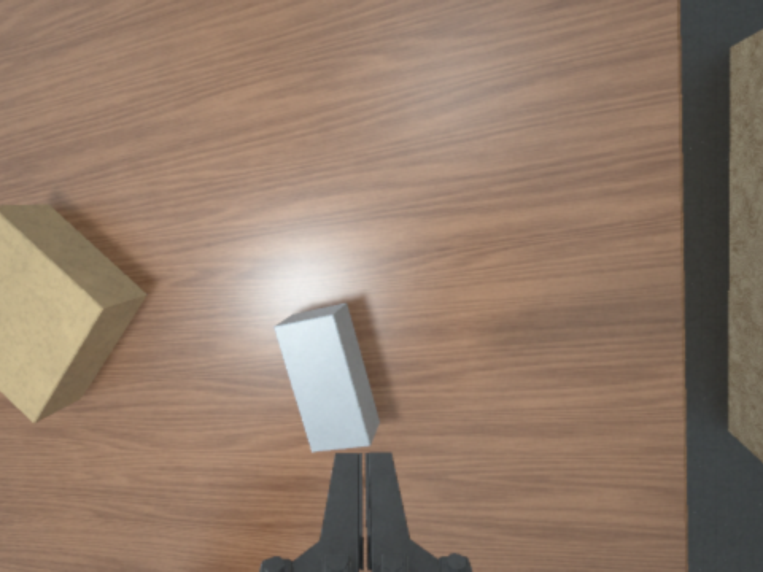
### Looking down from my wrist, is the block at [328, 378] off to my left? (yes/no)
Yes

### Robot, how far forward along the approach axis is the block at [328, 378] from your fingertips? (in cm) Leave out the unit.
7.5

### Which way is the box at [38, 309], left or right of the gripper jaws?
left

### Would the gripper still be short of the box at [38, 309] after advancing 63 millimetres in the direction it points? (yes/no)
Yes

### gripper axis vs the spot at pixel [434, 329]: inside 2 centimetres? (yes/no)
No

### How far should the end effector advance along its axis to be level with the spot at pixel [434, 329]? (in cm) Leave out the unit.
8.6

